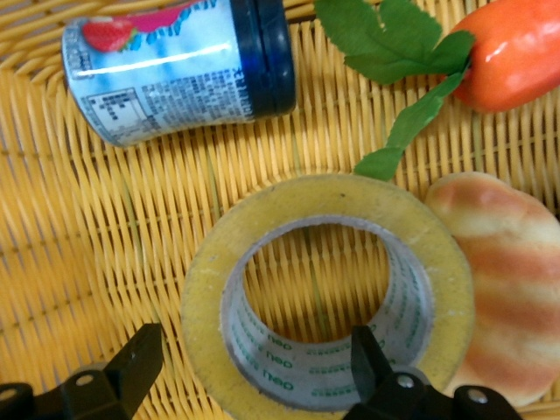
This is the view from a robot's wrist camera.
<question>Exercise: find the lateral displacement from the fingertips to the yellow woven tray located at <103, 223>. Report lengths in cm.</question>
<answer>Approximately 8.2 cm to the left.</answer>
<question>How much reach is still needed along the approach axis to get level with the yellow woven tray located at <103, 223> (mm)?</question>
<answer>Roughly 18 mm ahead of the tips.</answer>
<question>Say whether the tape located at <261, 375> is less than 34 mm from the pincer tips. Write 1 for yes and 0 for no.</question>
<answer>1</answer>
